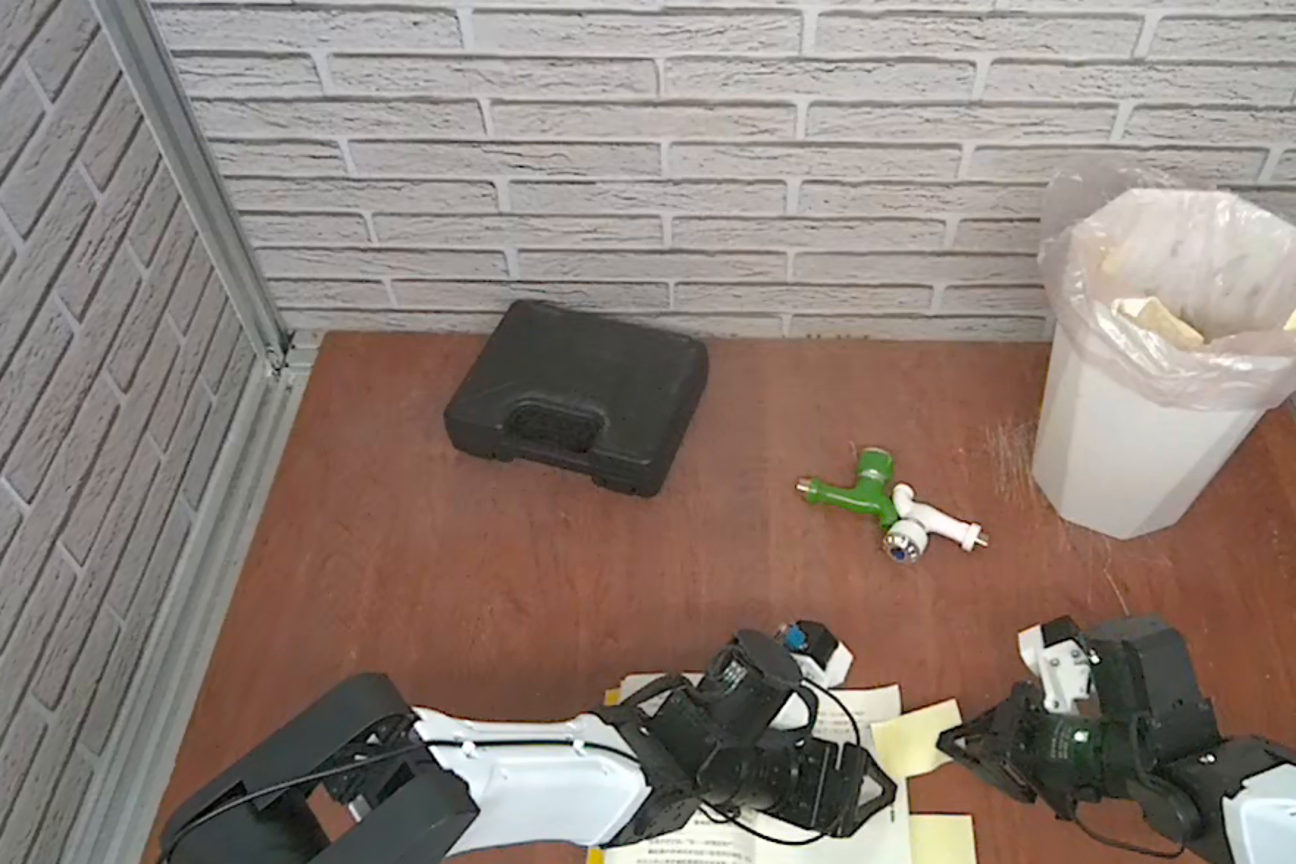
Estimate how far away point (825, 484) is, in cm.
108.5
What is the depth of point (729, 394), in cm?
119.8
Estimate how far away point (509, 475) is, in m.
1.109
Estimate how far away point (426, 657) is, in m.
0.980
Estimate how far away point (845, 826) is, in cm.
76.0
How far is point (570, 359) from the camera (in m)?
1.139
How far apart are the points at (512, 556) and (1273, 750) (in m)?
0.681
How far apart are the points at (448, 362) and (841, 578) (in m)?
0.515
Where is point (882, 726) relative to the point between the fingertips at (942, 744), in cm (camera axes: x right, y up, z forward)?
-4.5, 0.7, 2.8
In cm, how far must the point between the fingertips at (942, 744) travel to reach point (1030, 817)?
10.2
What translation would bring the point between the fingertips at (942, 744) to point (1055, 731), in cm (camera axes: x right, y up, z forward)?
6.3, 3.6, -9.5
